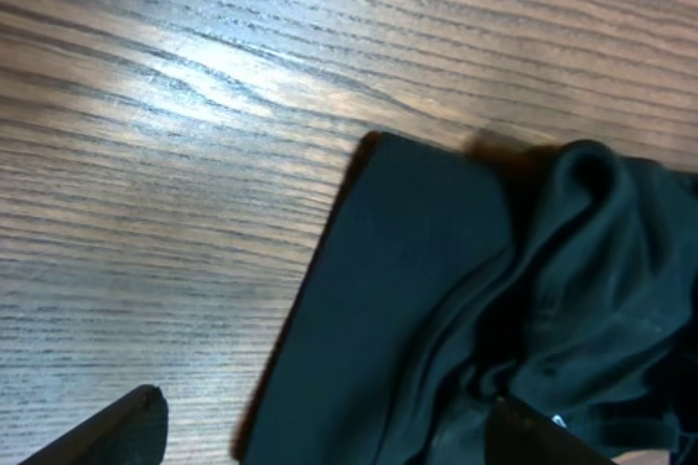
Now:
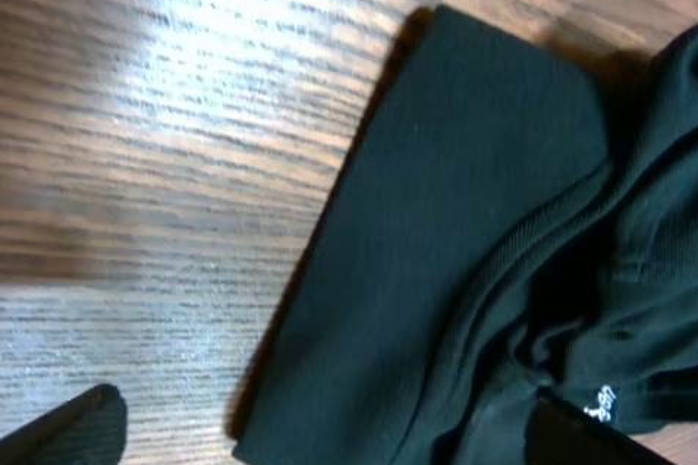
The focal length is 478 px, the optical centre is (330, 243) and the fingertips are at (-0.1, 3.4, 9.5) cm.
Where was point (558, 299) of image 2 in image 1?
[497, 342]
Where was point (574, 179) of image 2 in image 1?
[491, 254]
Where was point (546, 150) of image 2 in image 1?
[467, 235]
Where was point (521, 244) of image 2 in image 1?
[458, 302]
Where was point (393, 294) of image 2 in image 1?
[361, 342]
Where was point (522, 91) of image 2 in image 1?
[447, 191]
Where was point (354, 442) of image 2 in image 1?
[333, 463]
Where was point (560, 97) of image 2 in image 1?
[475, 197]
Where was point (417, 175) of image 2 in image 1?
[373, 252]
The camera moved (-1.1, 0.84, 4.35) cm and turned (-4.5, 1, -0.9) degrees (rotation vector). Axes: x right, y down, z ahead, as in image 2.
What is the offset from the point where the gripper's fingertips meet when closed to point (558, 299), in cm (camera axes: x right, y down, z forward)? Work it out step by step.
Match in image 1: (497, 342)
Lens distortion: small
With the camera's turn undone = (497, 342) rotated by (4.5, -1, 0.9) degrees = (484, 305)
Parallax in x = 484 - 558 = -74 px
Pixels from centre = 484 - 330 = 154 px
Depth = (focal length · move right - pixels from centre · move ahead) / parallax = (478 · (-1.1) - 154 · 4.35) / (-74) = (-525.8 - 669.9) / (-74) = -1195.7 / (-74) = 16.2 cm
Right of the camera = (x - centre x) · depth / focal length = (558 - 330) · 16.2 / 478 = 7.7 cm
Down from the camera = (y - centre y) · depth / focal length = (299 - 243) · 16.2 / 478 = 1.9 cm
From the fingertips = (right, down, depth) - fingertips = (7.7, 1.9, 16.2) - (-0.1, 3.4, 9.5) = (7.8, -1.5, 6.7) cm
Between the fingers? no
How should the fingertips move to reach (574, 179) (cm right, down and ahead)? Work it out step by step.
Match in image 1: (491, 254)
Lens distortion: small
With the camera's turn undone = (491, 254) rotated by (4.5, -1, 0.9) degrees = (482, 219)
Parallax in x = 482 - 574 = -92 px
Pixels from centre = 482 - 330 = 152 px
Depth = (focal length · move right - pixels from centre · move ahead) / parallax = (478 · (-1.1) - 152 · 4.35) / (-92) = (-525.8 - 661.2) / (-92) = -1187 / (-92) = 12.9 cm
Right of the camera = (x - centre x) · depth / focal length = (574 - 330) · 12.9 / 478 = 6.6 cm
Down from the camera = (y - centre y) · depth / focal length = (179 - 243) · 12.9 / 478 = -1.7 cm
From the fingertips = (right, down, depth) - fingertips = (6.6, -1.7, 12.9) - (-0.1, 3.4, 9.5) = (6.7, -5.1, 3.4) cm
Between the fingers? no
